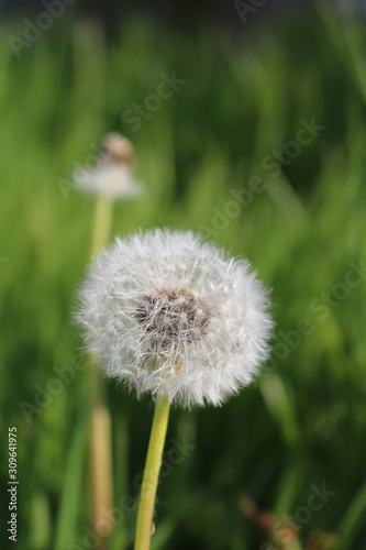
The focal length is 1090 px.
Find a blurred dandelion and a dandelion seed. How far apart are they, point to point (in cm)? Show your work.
Blurred dandelion: at (111, 171), depth ≈ 35.4 cm
Dandelion seed: at (176, 318), depth ≈ 24.5 cm
Difference across the image ≈ 4.9 cm
Depth difference = 35.4 - 24.5 = 10.9 cm
Distance = √(difference across the image² + depth difference²) = √(4.9² + 10.9²) = 12.0 cm
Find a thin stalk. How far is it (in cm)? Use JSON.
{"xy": [99, 406], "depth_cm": 32.4}
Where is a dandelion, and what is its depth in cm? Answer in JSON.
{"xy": [106, 196], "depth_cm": 35.3}
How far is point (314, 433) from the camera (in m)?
0.374
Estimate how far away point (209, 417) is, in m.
0.392
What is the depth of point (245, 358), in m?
0.253
